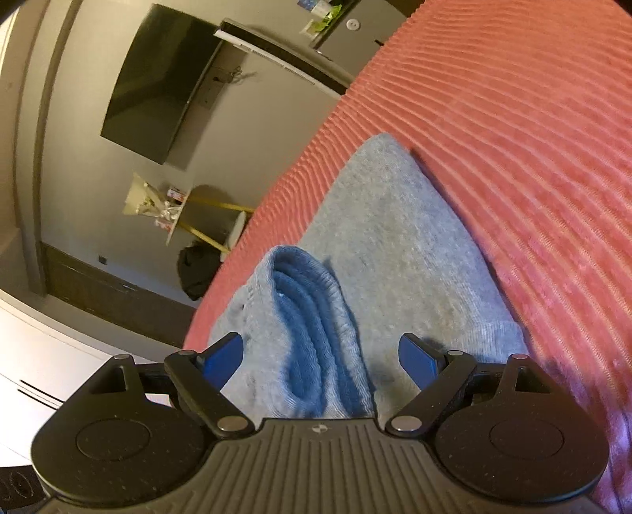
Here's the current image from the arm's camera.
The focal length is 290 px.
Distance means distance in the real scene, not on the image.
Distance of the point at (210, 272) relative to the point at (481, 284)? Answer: distance from the point at (481, 284) to the point at (210, 272) is roughly 6.9 ft
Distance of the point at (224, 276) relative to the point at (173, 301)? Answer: distance from the point at (173, 301) to the point at (224, 276) is roughly 8.1 ft
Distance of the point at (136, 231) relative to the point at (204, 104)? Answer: distance from the point at (204, 104) to the point at (136, 231) is roughly 4.1 ft
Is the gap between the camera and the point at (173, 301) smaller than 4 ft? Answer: nope
